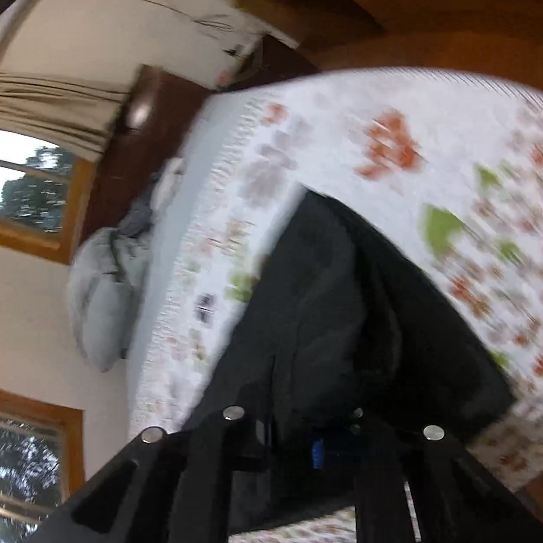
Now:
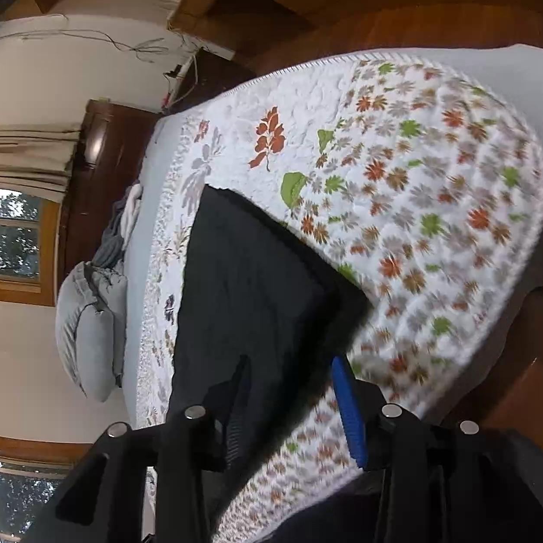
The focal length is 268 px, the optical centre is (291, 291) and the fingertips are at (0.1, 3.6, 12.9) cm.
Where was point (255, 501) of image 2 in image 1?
out of view
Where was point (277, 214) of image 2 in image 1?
[413, 256]
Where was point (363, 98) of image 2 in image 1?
[540, 152]
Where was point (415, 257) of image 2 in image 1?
out of view
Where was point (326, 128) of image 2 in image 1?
[488, 168]
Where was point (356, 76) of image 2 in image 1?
[524, 118]
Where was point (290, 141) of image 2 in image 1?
[431, 164]
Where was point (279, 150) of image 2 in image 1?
[413, 170]
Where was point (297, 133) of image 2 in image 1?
[441, 158]
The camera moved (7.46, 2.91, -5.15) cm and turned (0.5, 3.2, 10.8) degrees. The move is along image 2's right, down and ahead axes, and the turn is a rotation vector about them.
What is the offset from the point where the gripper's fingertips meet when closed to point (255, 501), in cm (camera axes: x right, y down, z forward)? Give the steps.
Match in image 1: out of view, so can't triangulate
Estimated depth ≈ 24.1 cm
Right of the camera ≈ -4.2 cm
Down from the camera ≈ 24.7 cm
Offset = (right, down, depth) − fingertips = (-4.2, 24.7, 24.1) − (0.1, 3.6, 12.9) = (-4.3, 21.1, 11.2) cm
Between the fingers? no
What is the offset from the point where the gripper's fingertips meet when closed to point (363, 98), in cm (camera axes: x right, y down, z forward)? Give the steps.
Match in image 1: (540, 152)
Lens distortion: too large to triangulate
Estimated depth ≈ 15.1 cm
Right of the camera ≈ 5.2 cm
Down from the camera ≈ -13.9 cm
Offset = (right, down, depth) − fingertips = (5.2, -13.9, 15.1) − (0.1, 3.6, 12.9) = (5.1, -17.5, 2.2) cm
Between the fingers? no
